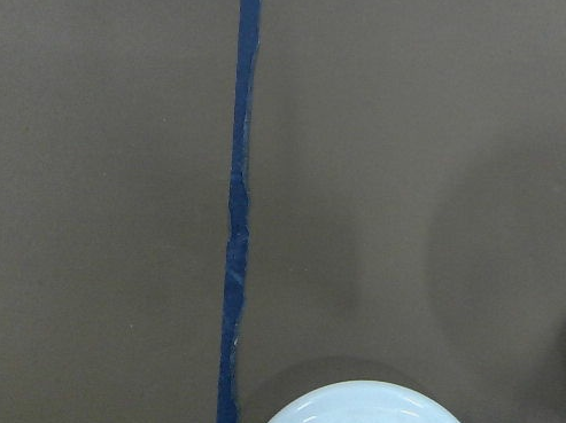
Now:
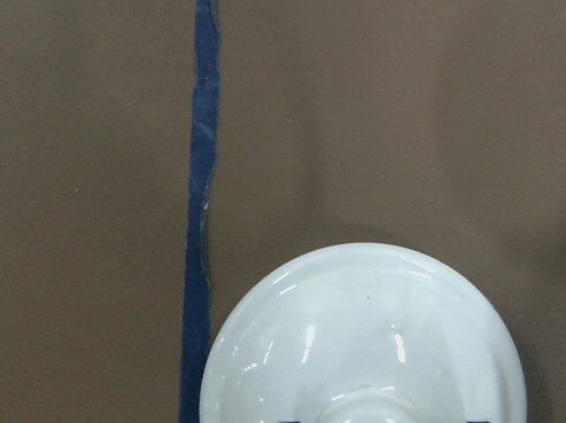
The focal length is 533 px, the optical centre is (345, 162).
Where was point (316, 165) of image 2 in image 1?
[327, 308]
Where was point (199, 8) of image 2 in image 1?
[232, 177]
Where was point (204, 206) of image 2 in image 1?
[234, 341]
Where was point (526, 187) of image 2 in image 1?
[504, 328]
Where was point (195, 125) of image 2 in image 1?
[228, 272]
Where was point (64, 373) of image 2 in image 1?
out of view
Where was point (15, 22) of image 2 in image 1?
[85, 186]
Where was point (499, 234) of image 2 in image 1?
[481, 369]
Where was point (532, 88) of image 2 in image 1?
[508, 244]
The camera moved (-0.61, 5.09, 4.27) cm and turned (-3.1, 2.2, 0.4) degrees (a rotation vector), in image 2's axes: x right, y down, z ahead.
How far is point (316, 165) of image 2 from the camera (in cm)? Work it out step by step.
Same point in image 1: (327, 308)
Lens distortion: small
Without the rotation = (327, 308) rotated by (3.1, -2.2, -0.4) degrees = (308, 278)
Disparity in y = 278 − 165 = 113 px
Pixels from centre = 278 − 162 = 116 px
Depth = (focal length × move down − pixels from centre × move ahead) / disparity = (533 × 5.09 − 116 × 4.27) / 113 = (2712.97 − 495.32) / 113 = 2217.65 / 113 = 19.6 cm
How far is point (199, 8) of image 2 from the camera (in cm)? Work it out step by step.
Same point in image 1: (232, 177)
Lens distortion: small
Without the rotation = (232, 177) rotated by (3.1, -2.2, -0.4) degrees = (210, 149)
Disparity in y = 149 − 8 = 141 px
Pixels from centre = 149 − 162 = -13 px
Depth = (focal length × move down − pixels from centre × move ahead) / disparity = (533 × 5.09 − (-13) × 4.27) / 141 = (2712.97 − (-55.51)) / 141 = 2768.48 / 141 = 19.6 cm
